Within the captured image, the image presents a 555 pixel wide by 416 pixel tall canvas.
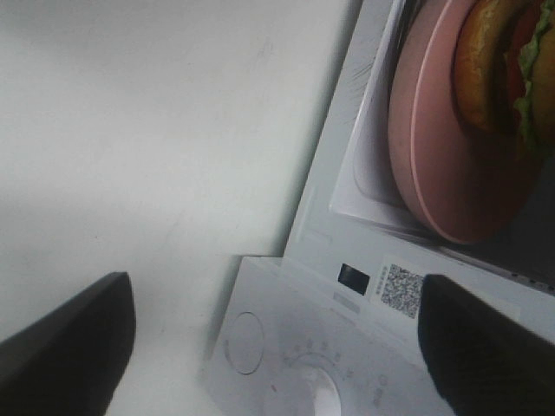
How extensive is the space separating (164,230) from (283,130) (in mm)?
103

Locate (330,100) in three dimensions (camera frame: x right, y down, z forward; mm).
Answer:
(38, -66, 314)

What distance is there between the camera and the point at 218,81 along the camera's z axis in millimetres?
257

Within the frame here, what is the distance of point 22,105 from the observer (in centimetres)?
19.9

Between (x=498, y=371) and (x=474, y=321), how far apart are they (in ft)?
0.036

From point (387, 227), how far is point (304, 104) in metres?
0.104

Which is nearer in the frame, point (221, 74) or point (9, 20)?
point (9, 20)

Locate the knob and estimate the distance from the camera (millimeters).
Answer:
[314,392], 212 millimeters

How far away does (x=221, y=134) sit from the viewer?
0.266m

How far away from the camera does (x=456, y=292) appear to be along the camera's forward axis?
10.7 cm

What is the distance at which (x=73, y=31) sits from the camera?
0.673 ft

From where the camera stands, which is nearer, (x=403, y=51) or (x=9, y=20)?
(x=9, y=20)

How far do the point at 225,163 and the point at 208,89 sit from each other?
4.6 centimetres

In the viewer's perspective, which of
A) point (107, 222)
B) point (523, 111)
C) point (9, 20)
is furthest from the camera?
point (523, 111)

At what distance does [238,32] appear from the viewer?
0.258 meters

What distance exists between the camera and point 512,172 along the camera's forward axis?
0.357m

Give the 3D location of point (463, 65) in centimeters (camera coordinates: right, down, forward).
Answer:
(12.5, -8.5, 29.6)

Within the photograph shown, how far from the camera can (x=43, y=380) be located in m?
0.075
